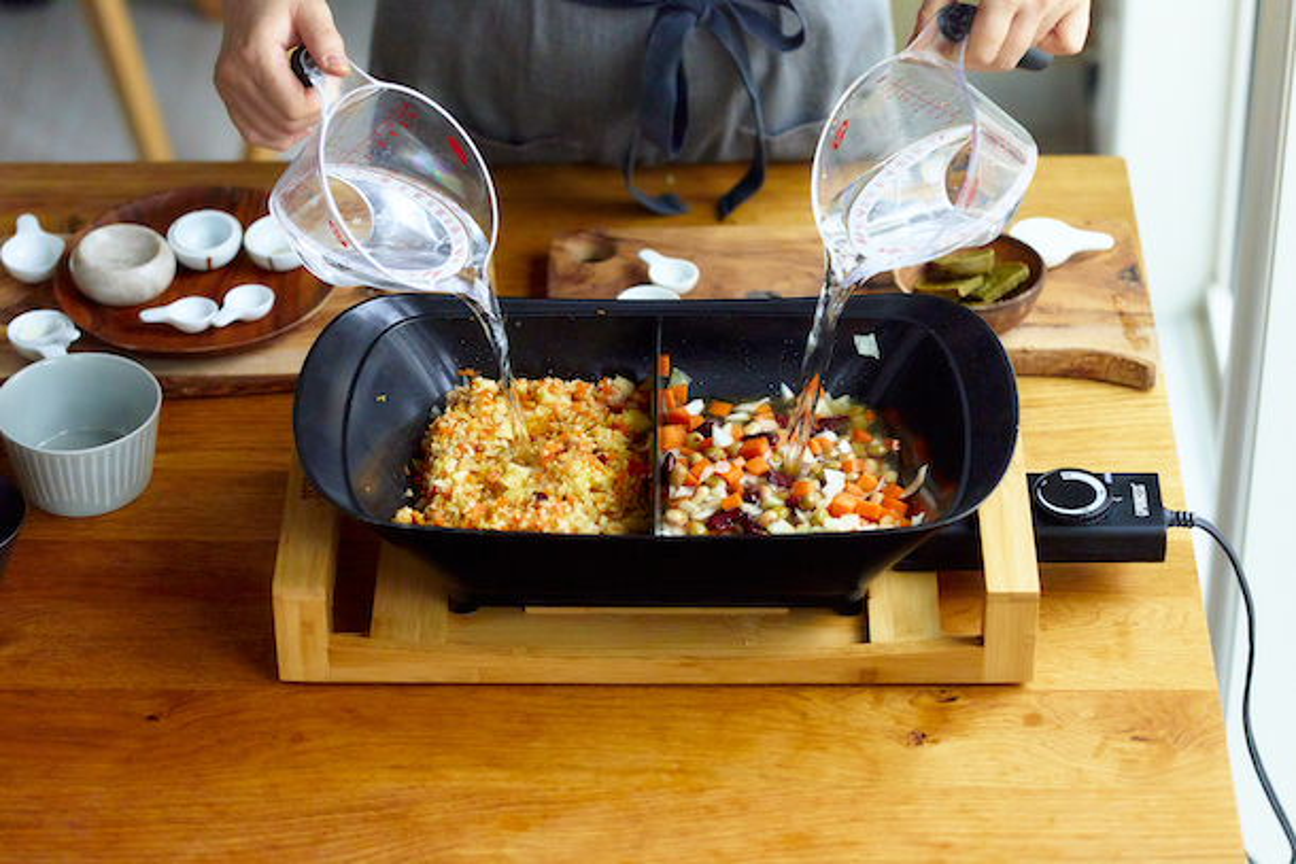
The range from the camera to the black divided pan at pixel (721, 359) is 1.118 m.
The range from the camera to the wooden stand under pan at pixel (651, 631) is 1.031 m.
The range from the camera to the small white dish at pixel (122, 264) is 1.235 m.
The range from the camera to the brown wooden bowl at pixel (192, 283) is 1.246 m.
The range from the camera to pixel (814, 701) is 1.024 m.
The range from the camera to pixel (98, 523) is 1.115 m.
